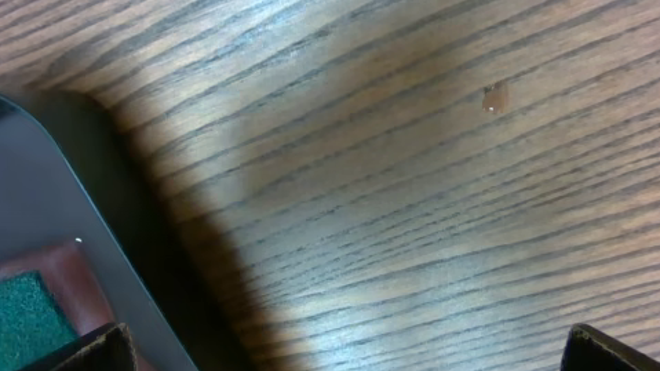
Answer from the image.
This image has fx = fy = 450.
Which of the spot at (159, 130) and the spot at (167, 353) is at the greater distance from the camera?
the spot at (167, 353)
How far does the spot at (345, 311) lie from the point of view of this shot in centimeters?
18.7 cm
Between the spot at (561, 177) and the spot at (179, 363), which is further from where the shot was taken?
the spot at (179, 363)
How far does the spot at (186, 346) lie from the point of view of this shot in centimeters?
15.1 cm
